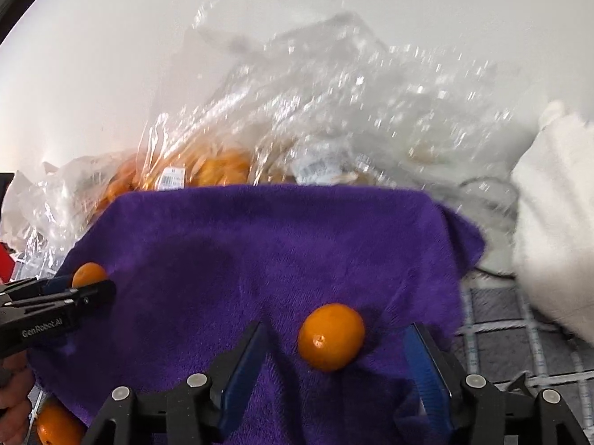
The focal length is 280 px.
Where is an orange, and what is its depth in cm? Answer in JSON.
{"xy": [331, 334], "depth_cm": 12.7}
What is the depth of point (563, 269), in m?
0.124
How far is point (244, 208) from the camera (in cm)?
21.8
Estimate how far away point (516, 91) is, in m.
0.229
